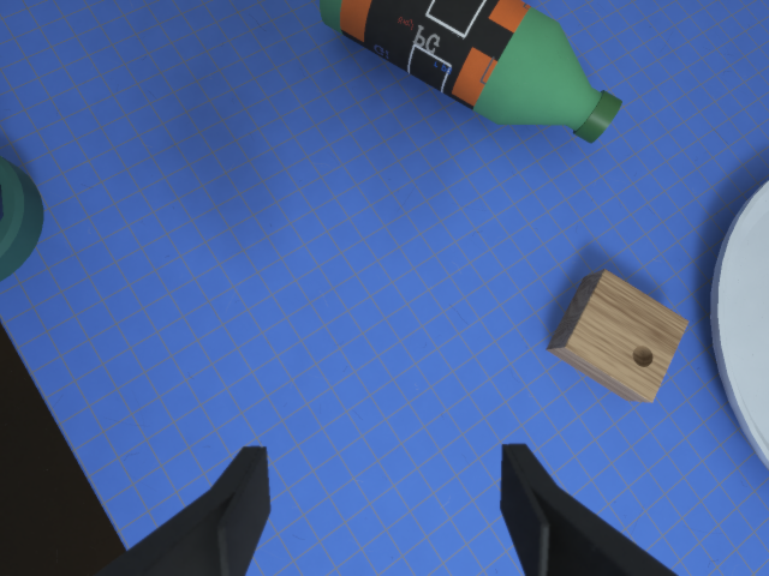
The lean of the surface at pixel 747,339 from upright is 90°.
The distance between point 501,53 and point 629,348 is 19.1 cm.
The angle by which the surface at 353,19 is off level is 81°.
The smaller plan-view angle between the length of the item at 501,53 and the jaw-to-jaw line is 31°.
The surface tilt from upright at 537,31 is 90°.
